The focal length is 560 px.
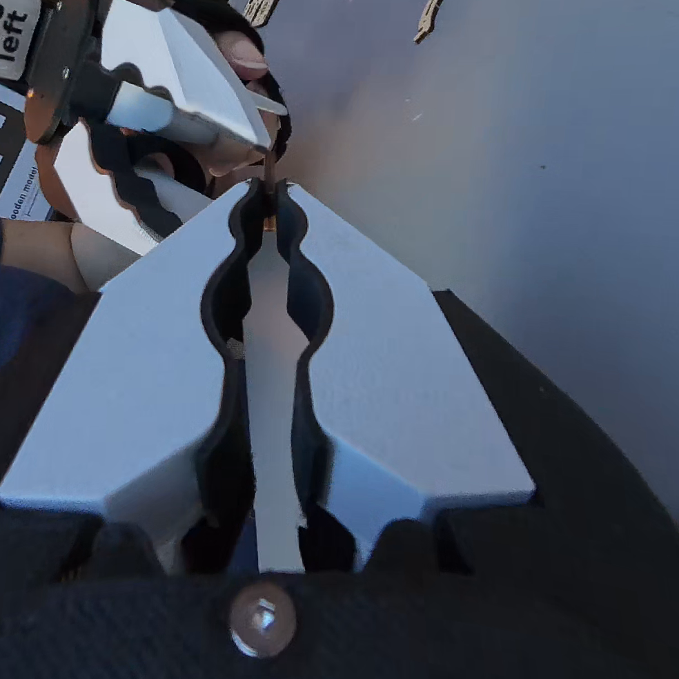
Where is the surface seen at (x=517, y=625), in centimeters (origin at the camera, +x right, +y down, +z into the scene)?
(1.5, 2.4, 5.8)

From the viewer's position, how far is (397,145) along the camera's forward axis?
251 mm

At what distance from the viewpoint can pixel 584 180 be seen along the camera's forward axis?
173 mm

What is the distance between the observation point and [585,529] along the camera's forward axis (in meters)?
0.070

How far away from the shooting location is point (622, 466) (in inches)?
3.01

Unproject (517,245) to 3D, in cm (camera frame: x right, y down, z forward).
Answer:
(5.6, -3.2, 18.4)

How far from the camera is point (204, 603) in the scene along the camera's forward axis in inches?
2.20

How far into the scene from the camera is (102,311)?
0.088m

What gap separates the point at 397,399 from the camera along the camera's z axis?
0.081 m

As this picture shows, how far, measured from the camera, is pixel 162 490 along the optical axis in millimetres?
70

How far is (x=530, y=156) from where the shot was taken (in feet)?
0.626
